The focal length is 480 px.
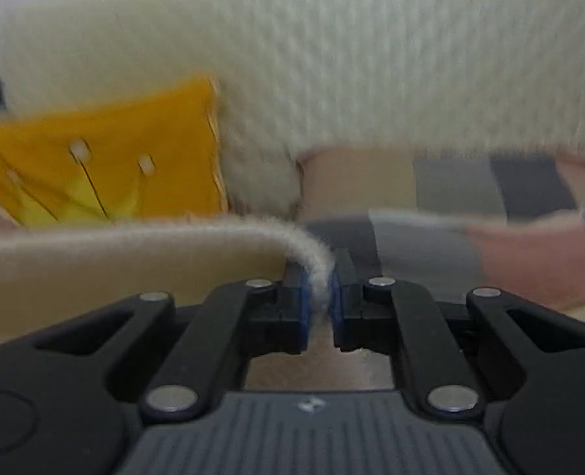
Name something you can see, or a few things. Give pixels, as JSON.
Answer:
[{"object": "garment", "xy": [80, 269]}]

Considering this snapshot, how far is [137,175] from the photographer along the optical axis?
932 mm

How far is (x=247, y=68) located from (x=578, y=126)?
2.478ft

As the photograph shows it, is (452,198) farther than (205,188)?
No

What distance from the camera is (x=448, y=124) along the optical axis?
0.965 m

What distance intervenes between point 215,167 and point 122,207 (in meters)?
0.214

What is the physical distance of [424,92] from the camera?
94.7 cm

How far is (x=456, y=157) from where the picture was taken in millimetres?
927

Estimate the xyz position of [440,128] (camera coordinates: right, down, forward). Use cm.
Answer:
(31.5, -22.5, 97.0)

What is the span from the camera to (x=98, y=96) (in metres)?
1.022

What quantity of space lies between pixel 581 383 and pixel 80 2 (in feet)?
3.857

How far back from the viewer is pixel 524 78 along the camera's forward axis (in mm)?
907

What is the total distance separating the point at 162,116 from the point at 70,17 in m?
0.371

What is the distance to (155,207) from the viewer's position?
0.936 meters

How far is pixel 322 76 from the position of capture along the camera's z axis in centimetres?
96.3

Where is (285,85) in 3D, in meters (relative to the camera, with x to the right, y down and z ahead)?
(-0.016, -0.319, 0.978)
